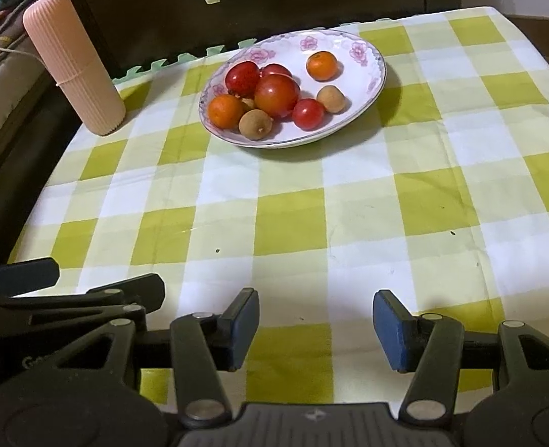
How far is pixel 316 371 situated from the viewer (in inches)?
8.77

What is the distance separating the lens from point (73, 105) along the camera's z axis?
0.39 meters

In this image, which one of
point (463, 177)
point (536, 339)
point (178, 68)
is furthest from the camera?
point (178, 68)

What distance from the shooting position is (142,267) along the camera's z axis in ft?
1.00

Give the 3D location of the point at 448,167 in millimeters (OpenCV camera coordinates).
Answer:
(138, -44, 276)

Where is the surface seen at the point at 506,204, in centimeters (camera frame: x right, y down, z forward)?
(17.2, -1.3, 24.3)

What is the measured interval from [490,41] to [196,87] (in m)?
0.36

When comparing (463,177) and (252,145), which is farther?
(252,145)

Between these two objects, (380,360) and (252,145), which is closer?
(380,360)

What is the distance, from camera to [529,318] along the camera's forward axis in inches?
7.64

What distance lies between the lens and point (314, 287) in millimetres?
257

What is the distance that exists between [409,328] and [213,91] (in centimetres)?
33.9

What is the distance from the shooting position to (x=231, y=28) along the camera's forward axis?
0.46m

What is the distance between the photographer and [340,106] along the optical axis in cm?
32.4

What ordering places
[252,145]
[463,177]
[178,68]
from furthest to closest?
[178,68] > [252,145] > [463,177]

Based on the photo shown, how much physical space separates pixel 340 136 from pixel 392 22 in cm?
20.6

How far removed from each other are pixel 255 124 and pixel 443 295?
210mm

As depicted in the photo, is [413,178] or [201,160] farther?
[201,160]

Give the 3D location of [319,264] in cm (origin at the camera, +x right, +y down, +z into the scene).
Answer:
(3.2, 2.9, 26.6)

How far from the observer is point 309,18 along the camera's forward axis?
17.12 inches

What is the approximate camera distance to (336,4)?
0.41 m

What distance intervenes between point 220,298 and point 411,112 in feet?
0.77

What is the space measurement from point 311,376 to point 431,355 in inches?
6.38
